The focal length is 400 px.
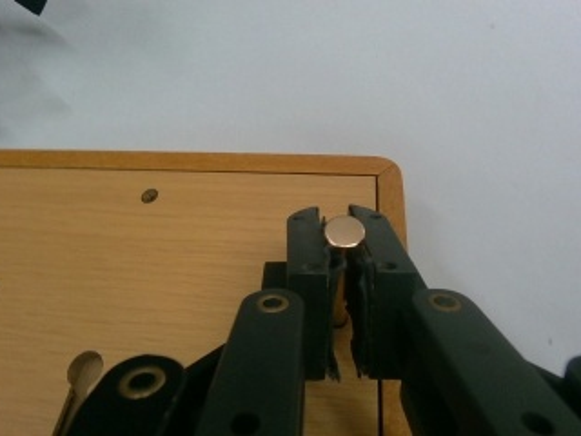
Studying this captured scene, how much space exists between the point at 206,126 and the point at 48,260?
0.345 ft

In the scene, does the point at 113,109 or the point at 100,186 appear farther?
the point at 113,109

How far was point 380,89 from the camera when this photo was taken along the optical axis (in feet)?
0.702

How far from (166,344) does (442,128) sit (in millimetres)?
165

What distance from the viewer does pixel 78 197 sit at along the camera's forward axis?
13.9 centimetres

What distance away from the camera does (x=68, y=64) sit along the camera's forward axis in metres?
0.224

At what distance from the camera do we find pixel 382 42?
0.780 ft

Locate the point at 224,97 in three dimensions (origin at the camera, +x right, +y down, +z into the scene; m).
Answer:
(-0.035, -0.065, 0.212)

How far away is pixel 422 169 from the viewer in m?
0.182

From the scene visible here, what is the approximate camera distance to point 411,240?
0.161 metres

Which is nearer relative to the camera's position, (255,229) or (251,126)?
(255,229)

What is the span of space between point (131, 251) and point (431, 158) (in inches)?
5.41

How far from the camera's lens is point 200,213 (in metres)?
0.131

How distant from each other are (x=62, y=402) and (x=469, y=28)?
27.9 centimetres

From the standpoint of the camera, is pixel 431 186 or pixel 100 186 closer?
pixel 100 186

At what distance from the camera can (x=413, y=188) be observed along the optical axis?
6.93 inches

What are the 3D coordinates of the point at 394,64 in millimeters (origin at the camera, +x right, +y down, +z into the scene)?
(61, -89, 226)

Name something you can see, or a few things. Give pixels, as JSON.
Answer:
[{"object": "small copper-coloured pin", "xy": [345, 235]}]
